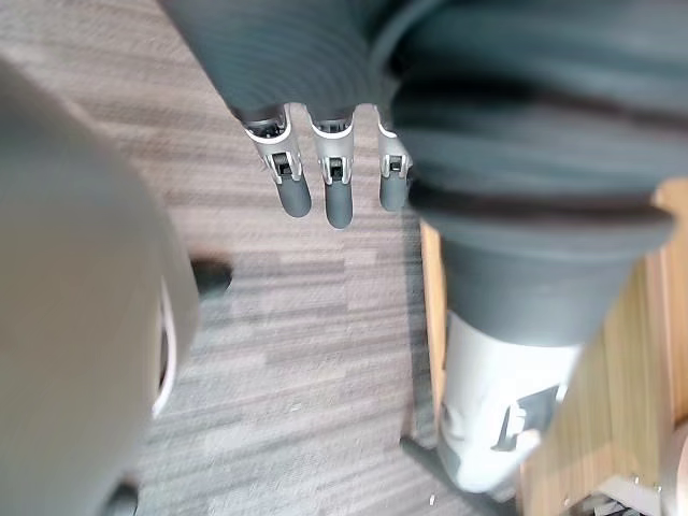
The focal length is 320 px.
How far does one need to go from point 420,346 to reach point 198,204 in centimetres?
50.8

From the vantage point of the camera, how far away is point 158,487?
1.557ft

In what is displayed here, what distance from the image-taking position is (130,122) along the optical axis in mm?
475

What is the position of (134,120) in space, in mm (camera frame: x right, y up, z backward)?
(-321, 215, -477)

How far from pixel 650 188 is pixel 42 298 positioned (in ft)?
0.481

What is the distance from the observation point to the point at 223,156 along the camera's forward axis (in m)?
0.531

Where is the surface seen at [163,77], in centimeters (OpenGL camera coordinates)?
(-28.9, 28.9, -49.7)

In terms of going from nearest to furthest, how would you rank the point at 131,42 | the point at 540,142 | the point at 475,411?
the point at 540,142 → the point at 475,411 → the point at 131,42

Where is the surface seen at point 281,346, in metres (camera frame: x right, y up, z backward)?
(-0.125, -0.138, -0.562)

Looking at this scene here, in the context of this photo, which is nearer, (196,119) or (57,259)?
(57,259)

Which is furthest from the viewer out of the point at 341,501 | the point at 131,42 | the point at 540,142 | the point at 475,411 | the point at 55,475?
the point at 341,501

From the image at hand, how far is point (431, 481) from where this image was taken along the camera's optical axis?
69.4cm

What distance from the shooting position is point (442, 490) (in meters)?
0.705

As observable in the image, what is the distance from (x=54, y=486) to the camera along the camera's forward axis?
9.8 cm

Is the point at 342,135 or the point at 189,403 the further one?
the point at 189,403

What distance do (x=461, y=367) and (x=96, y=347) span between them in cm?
12.1

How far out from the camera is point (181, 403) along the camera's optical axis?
1.613 ft

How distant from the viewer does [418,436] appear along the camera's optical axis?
68.2 centimetres

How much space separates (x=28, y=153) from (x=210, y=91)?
508mm

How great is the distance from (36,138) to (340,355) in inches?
21.74

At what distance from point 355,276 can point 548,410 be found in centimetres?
56.9

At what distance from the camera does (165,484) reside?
18.83 inches

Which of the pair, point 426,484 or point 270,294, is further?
point 426,484
